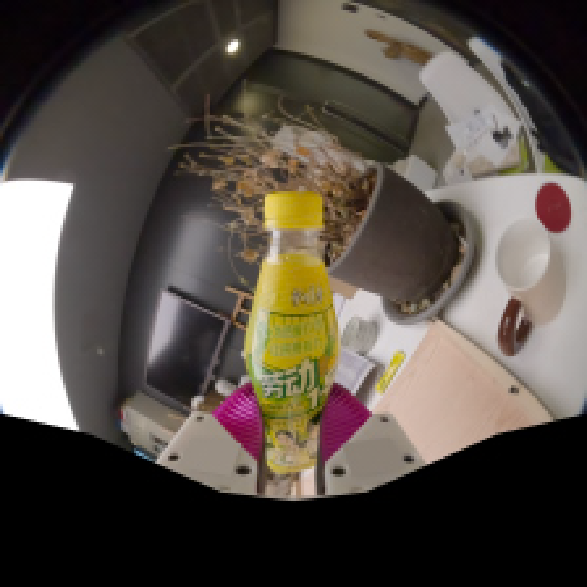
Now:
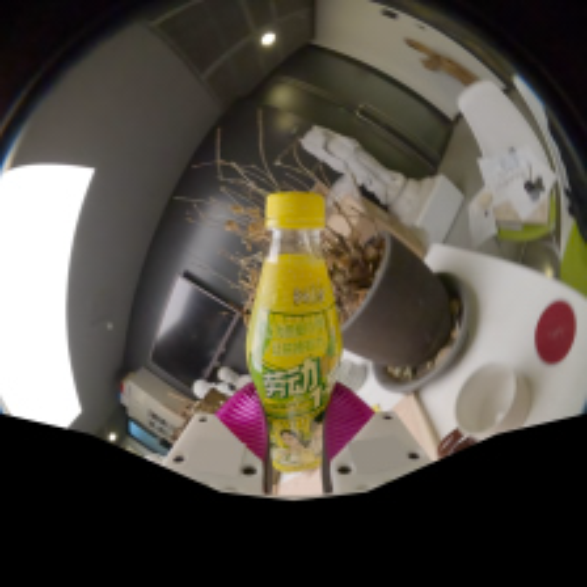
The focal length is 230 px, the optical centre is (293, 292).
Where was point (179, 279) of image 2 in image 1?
[164, 294]
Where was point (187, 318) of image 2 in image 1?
[177, 333]
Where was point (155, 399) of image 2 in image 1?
[156, 421]
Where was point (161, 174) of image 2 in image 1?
[137, 189]
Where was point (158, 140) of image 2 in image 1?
[132, 154]
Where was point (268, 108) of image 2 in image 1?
[236, 114]
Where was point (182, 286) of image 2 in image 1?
[168, 302]
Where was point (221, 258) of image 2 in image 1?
[206, 266]
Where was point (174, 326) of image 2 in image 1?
[165, 344]
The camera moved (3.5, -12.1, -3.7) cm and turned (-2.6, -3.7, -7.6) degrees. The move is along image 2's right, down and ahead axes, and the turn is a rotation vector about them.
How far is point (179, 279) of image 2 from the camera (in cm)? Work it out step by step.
Same point in image 1: (164, 294)
Lens distortion: too large to triangulate
Depth by eye ≈ 247.2 cm
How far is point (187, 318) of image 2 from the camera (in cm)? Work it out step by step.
Same point in image 1: (177, 333)
Lens distortion: too large to triangulate
Depth by eye ≈ 258.7 cm
